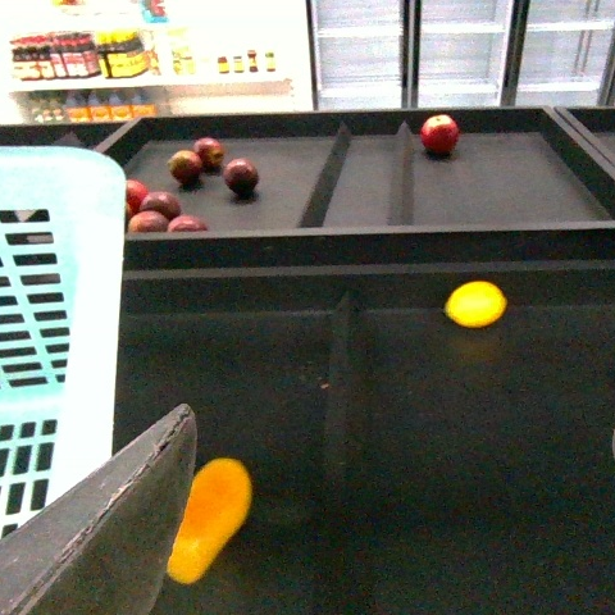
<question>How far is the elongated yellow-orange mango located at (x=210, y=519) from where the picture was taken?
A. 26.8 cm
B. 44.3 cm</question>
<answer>B</answer>
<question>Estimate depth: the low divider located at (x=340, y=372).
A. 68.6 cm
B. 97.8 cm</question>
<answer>A</answer>
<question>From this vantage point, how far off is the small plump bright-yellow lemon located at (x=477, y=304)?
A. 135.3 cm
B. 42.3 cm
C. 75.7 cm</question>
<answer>C</answer>
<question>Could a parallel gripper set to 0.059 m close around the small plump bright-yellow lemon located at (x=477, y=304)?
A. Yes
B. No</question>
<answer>B</answer>
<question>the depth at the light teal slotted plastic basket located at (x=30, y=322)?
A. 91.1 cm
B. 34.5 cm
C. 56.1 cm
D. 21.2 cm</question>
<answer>B</answer>
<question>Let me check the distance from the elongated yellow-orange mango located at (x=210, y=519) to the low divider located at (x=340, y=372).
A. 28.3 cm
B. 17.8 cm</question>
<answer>A</answer>
